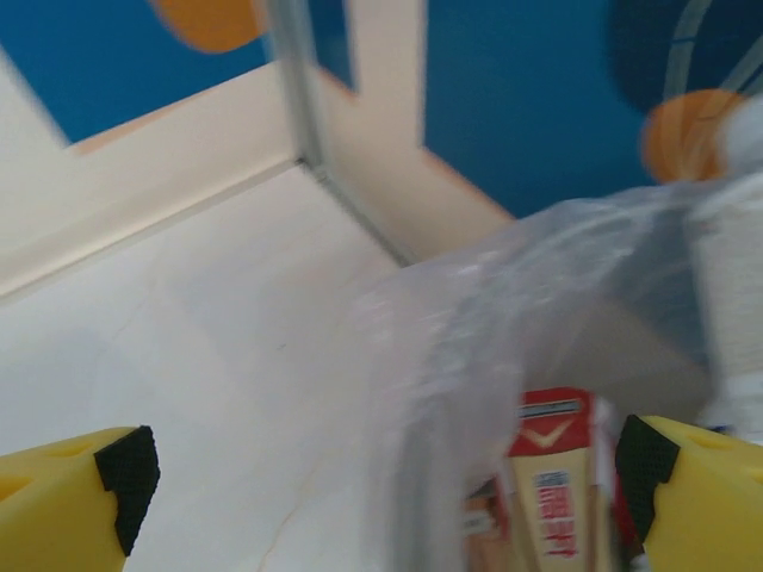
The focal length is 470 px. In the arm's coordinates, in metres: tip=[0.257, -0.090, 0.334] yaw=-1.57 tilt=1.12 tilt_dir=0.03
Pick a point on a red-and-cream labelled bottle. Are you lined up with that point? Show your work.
Red-and-cream labelled bottle: at (552, 477)
Spot straight below the gripper: (396, 511)
Offset right in the picture ≈ 0.070 m
Offset up in the picture ≈ 0.031 m
Picture right, in the arm's axes = (cos(yaw), sin(yaw)) = (cos(-1.57), sin(-1.57)) = (0.001, -1.000)
Picture up, in the arm's axes = (-sin(yaw), cos(yaw)) = (1.000, 0.001)
Move = offset right × picture right + offset up × picture up = 0.070 × (0.001, -1.000) + 0.031 × (1.000, 0.001) = (0.031, -0.070) m
Target = tip + move = (0.257, -0.090) + (0.031, -0.070) = (0.288, -0.160) m
Length of the move = √(0.031² + (-0.070)²) = 0.077 m
Lined up (within 0.02 m)? 0.077 ≥ 0.02, so no
